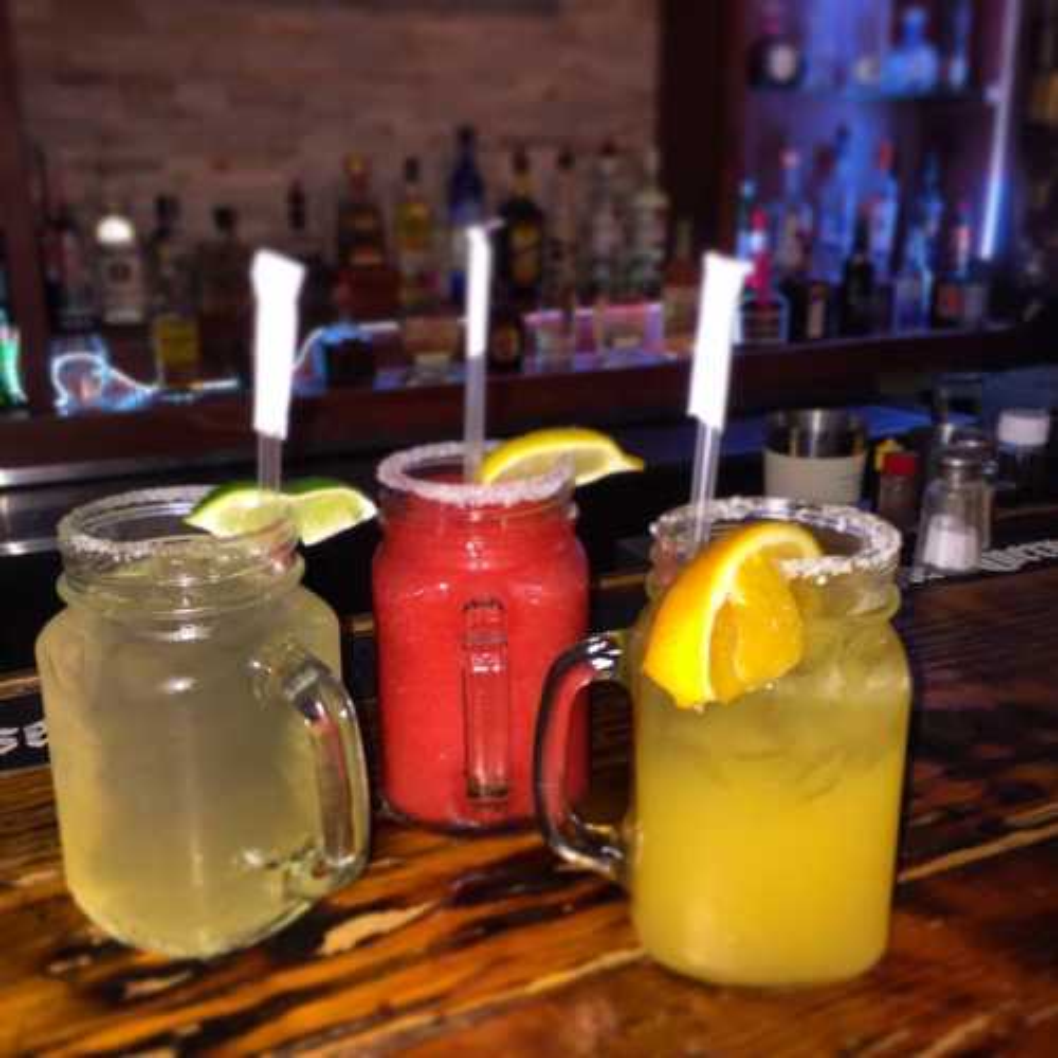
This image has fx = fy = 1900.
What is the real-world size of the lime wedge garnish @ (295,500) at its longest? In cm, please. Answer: About 6.4 cm
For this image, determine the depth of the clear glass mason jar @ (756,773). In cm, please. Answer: About 55.3 cm
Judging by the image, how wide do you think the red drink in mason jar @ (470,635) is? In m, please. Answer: About 0.067 m
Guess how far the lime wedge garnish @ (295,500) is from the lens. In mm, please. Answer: About 641 mm
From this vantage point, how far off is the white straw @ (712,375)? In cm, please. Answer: About 55.4 cm
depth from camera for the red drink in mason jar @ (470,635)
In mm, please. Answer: About 612 mm
